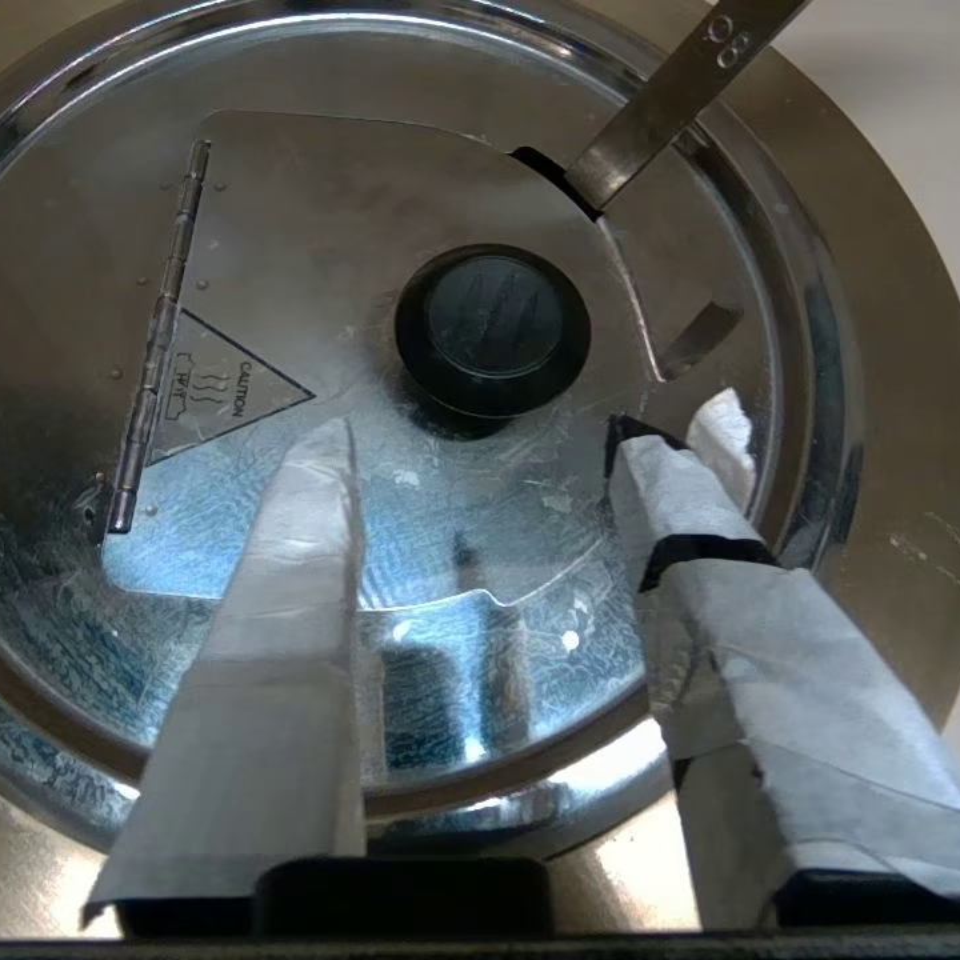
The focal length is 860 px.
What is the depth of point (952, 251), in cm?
21.7
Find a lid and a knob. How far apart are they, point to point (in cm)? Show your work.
Lid: at (27, 335), depth ≈ 19.8 cm
Knob: at (494, 327), depth ≈ 19.5 cm
Difference in the image plane ≈ 10.8 cm
Depth difference = 19.8 - 19.5 = 0.3 cm
Total distance = sqrt(difference in the image plane^2 + depth difference^2) = sqrt(10.8^2 + 0.3^2) = 10.8 cm
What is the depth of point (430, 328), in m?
0.194
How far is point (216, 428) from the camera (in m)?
0.198
